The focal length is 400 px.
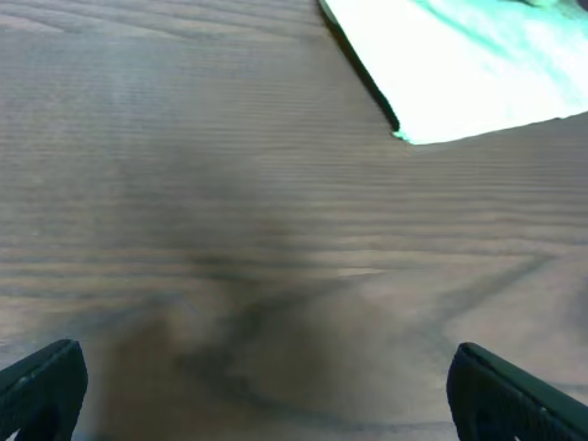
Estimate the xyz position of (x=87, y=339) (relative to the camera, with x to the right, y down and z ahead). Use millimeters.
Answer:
(-89, 52, 164)

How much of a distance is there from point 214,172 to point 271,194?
34mm

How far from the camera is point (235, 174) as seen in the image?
223 mm

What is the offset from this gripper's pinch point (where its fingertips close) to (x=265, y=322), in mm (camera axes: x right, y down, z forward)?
(-5, 14, 93)

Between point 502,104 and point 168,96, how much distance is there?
244 millimetres

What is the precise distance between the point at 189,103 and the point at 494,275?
0.672 feet

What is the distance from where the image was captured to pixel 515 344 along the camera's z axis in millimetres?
214

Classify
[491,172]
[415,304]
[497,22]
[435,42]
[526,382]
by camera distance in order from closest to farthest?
[526,382]
[415,304]
[491,172]
[435,42]
[497,22]

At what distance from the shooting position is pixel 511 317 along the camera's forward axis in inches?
8.73

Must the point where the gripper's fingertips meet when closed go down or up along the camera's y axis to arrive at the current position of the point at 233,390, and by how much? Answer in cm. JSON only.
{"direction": "down", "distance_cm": 3.9}

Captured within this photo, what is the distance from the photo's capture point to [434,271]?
0.22 metres

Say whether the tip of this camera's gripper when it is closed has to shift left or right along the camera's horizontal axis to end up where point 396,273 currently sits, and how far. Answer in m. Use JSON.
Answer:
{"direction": "right", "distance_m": 0.063}

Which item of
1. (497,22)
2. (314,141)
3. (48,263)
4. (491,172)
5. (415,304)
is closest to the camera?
(48,263)

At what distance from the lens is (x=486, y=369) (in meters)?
0.08

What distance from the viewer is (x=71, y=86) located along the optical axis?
0.738ft

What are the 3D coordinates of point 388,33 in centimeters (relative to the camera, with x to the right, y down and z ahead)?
(7.3, -14.5, 31.4)

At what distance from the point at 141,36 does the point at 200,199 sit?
0.13 metres

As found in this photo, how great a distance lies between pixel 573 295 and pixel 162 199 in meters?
0.24

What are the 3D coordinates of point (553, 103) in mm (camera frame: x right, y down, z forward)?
(202, -92, 326)

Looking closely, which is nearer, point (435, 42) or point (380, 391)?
point (380, 391)

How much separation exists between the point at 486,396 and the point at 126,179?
0.19 metres

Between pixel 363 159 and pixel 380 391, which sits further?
pixel 363 159

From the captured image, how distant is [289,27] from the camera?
298mm

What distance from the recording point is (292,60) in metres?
0.28

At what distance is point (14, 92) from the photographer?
213 mm

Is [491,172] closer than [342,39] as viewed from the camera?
Yes

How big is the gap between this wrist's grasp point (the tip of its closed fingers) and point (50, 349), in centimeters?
4.7
